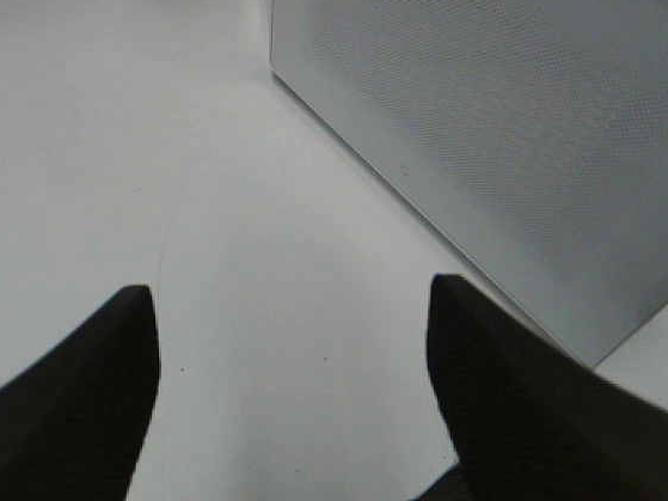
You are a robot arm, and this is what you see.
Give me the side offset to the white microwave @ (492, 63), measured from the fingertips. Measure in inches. Right 4.1 in.
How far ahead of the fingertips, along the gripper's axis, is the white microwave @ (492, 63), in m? 0.199 m.
